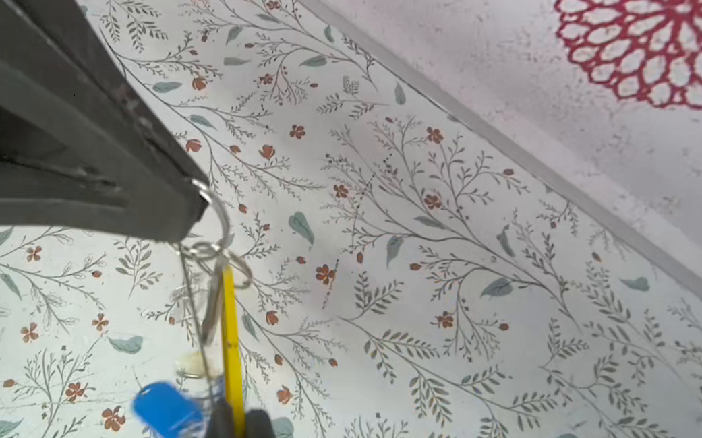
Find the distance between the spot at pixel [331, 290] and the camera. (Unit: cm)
Approx. 40.8 centimetres.
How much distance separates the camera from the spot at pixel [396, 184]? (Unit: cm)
Approx. 47.1 centimetres.
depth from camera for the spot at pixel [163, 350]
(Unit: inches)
Approx. 13.6 inches.
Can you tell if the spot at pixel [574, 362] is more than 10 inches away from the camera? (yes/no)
Yes.
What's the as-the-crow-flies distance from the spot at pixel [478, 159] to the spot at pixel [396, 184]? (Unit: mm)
Approx. 98 millimetres.
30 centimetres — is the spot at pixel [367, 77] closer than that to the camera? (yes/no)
No.
